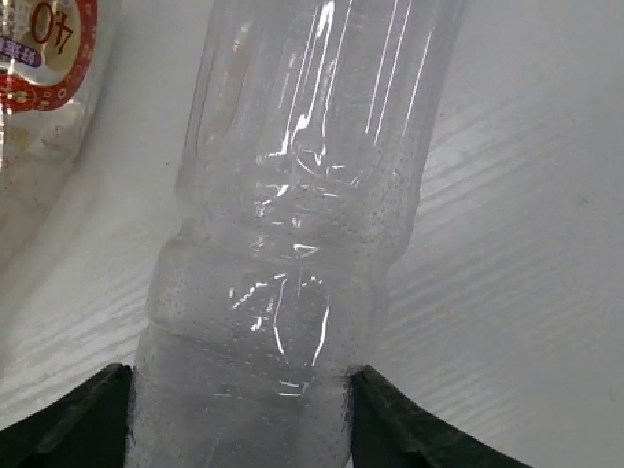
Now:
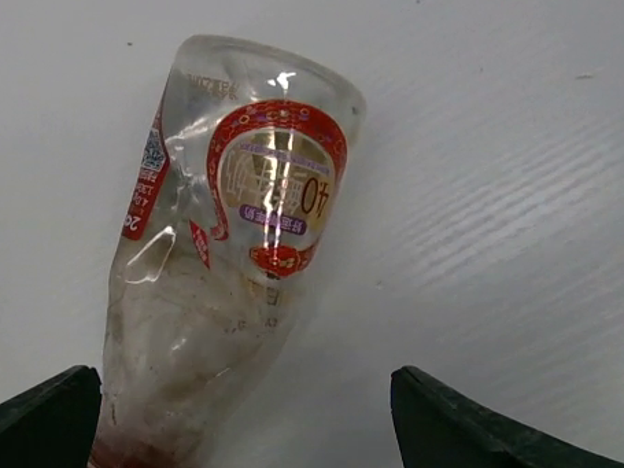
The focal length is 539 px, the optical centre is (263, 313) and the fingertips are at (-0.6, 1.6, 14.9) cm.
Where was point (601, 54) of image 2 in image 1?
out of view
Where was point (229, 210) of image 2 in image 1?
out of view
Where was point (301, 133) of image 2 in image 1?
out of view
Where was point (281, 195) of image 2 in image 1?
[4, 15]
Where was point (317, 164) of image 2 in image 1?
out of view
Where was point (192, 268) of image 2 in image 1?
out of view
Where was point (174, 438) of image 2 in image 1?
out of view
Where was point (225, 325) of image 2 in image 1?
out of view
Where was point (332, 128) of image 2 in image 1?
out of view
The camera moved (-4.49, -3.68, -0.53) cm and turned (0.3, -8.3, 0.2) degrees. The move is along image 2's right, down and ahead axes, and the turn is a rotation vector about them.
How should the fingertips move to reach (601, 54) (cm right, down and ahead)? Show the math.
Match in image 1: out of view, so can't triangulate
Depth ≈ 16.9 cm
Right of the camera ≈ 10.8 cm
Down from the camera ≈ -8.3 cm
From the fingertips = (right, down, depth) - fingertips = (10.8, -8.3, 16.9) - (-0.6, 1.6, 14.9) = (11.4, -9.9, 2.0) cm
Between the fingers? no
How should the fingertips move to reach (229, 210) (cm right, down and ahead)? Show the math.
Match in image 1: out of view, so can't triangulate
Depth ≈ 13.8 cm
Right of the camera = (x - centre x) * depth / focal length = (229 - 263) * 13.8 / 539 = -0.9 cm
Down from the camera = (y - centre y) * depth / focal length = (210 - 313) * 13.8 / 539 = -2.6 cm
From the fingertips = (right, down, depth) - fingertips = (-0.9, -2.6, 13.8) - (-0.6, 1.6, 14.9) = (-0.3, -4.2, -1.1) cm
Between the fingers? no
